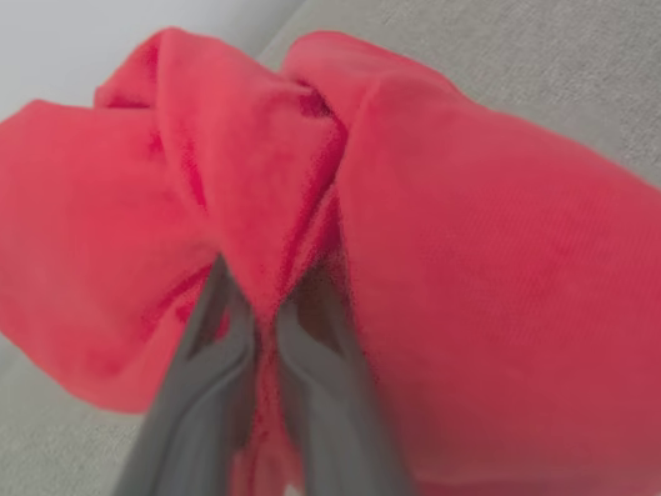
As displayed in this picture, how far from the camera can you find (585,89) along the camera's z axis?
38.6 centimetres

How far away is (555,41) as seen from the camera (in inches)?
15.70

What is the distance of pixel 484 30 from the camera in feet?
1.358

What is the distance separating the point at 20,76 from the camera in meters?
0.452

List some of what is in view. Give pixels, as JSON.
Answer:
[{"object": "garment", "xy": [500, 286]}]

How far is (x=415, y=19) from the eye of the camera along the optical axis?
1.413 ft

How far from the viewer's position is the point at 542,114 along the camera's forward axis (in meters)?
0.388

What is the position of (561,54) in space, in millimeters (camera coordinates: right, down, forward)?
(147, -124, 396)

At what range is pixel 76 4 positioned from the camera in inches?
17.77

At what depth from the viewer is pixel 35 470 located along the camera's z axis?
41.5 centimetres
